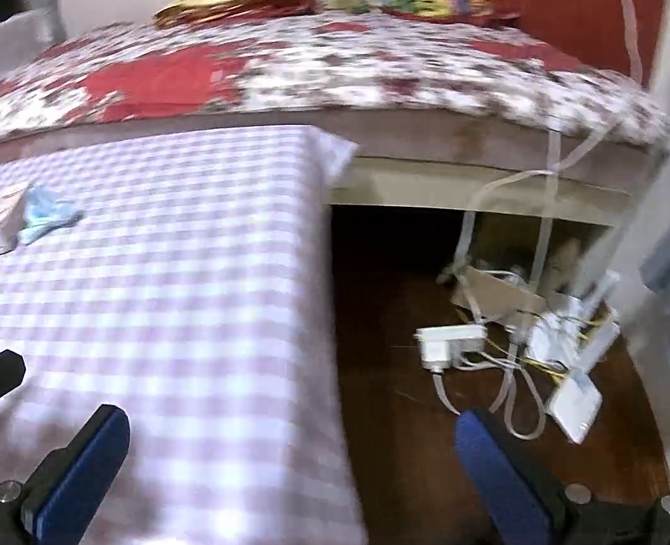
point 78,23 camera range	1.503 m
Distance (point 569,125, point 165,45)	0.826 m
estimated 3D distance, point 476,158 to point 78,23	2.250 m
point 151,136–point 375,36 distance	0.523 m
